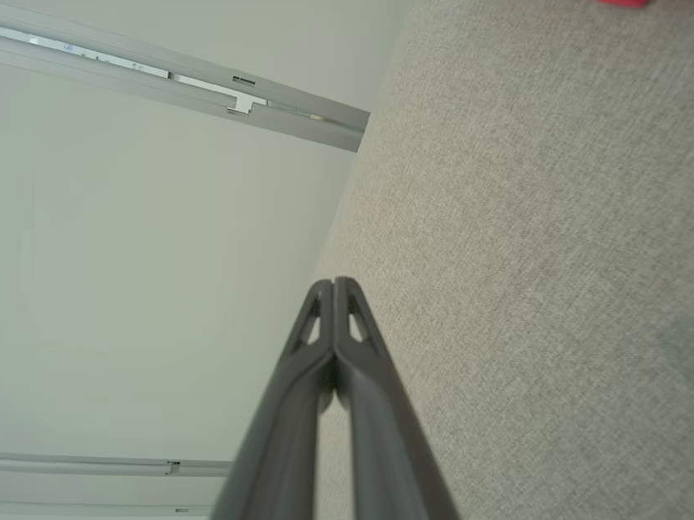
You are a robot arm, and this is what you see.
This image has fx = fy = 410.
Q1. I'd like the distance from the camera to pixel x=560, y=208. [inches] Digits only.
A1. 6.6

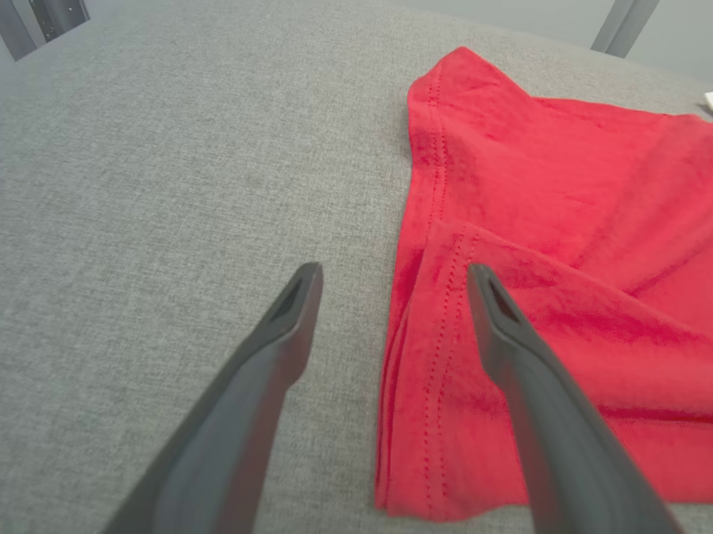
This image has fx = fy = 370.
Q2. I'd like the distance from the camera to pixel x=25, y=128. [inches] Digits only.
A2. 7.2

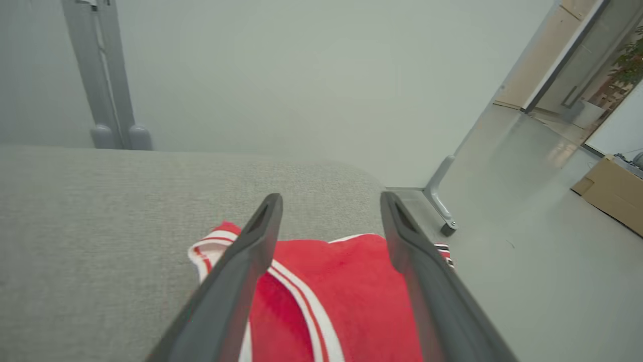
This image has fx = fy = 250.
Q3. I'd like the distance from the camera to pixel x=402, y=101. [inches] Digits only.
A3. 27.1

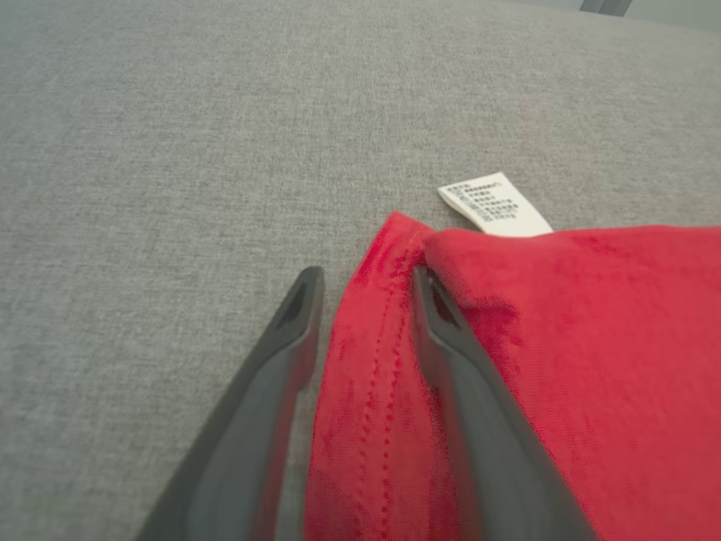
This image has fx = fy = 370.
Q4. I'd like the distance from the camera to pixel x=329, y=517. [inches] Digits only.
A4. 3.1

